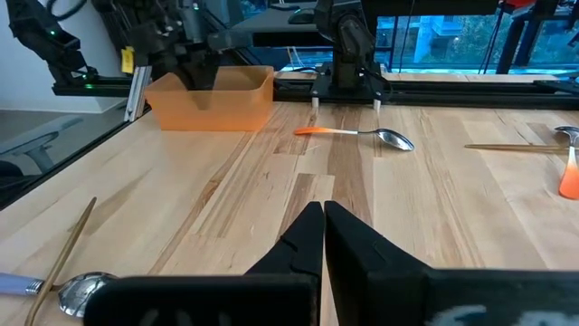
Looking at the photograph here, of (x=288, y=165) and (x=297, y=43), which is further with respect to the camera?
(x=297, y=43)

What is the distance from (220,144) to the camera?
42.9 centimetres

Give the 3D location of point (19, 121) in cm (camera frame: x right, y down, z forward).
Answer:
(-232.1, -34.6, 243.8)

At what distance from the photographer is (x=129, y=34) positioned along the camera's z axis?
13.92 inches

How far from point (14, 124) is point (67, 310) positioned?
310.0 cm

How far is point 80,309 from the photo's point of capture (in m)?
0.219

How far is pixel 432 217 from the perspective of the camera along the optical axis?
286mm

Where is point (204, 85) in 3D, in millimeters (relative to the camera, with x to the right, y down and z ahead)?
(-137, -116, 438)

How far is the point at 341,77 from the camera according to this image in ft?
1.703

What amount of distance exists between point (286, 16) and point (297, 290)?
1.091m

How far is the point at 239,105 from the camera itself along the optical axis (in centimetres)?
43.2

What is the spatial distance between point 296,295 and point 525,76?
0.728m

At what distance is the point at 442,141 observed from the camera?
404 mm

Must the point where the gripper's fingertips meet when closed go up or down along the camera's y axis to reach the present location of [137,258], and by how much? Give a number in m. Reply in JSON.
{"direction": "down", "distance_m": 0.067}

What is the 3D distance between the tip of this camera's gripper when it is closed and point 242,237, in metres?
0.186

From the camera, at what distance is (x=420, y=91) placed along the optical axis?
0.525 meters

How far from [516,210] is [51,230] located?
0.469 meters

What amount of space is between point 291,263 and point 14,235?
367 millimetres

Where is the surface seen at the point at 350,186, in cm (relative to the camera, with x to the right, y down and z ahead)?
(6.3, 2.7, 33.3)

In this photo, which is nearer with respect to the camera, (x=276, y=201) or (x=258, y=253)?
(x=258, y=253)

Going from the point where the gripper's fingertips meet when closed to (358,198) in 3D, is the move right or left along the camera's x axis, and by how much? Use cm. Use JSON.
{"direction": "right", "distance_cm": 5.7}

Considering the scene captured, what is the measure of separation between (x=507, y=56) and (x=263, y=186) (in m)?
2.618

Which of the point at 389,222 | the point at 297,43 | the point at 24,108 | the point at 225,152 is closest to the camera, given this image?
the point at 389,222

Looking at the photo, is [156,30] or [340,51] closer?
[156,30]

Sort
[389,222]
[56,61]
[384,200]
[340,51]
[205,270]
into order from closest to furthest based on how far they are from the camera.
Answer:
[205,270] < [389,222] < [384,200] < [340,51] < [56,61]

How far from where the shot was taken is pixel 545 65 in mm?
2753

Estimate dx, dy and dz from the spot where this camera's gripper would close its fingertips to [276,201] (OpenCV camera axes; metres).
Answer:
(-0.031, 0.023, 0.209)
